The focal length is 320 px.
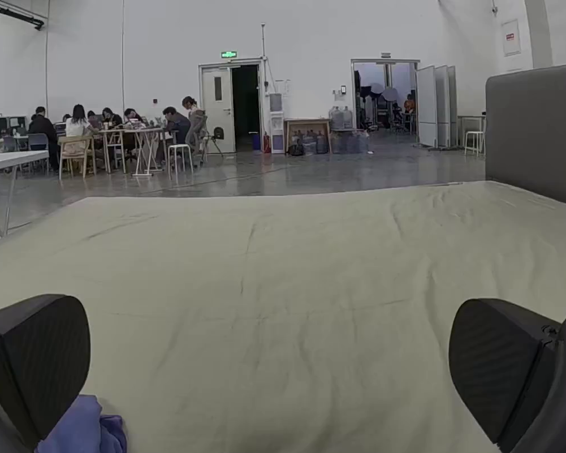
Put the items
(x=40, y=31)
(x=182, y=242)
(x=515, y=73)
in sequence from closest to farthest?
(x=182, y=242) < (x=515, y=73) < (x=40, y=31)

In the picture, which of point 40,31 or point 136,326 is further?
point 40,31

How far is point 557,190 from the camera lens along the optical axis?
36.90 inches

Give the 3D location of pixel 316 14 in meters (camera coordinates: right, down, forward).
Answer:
(0.839, -4.863, 6.288)

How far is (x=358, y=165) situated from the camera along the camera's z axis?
5445 millimetres

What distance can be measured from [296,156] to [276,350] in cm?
640.0

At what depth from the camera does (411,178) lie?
4351mm

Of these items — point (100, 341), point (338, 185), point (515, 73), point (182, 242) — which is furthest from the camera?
point (338, 185)

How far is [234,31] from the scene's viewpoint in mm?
6373

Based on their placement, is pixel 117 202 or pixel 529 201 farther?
pixel 117 202

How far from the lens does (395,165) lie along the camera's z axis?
5.331 m

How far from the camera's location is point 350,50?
21.693ft

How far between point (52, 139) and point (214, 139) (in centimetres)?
345.9

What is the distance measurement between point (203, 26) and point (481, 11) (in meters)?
7.476

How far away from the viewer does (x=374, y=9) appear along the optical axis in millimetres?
6256

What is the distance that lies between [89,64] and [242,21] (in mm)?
4123

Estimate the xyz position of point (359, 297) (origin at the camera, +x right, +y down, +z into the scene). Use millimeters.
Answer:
(144, 139, 603)

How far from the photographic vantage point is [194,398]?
380 mm

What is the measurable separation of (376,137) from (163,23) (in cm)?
607.8

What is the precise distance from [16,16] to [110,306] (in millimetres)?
9048

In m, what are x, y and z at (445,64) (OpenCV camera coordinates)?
(4.228, -3.881, 6.738)

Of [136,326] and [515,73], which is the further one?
[515,73]

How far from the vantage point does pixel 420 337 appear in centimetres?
46.7
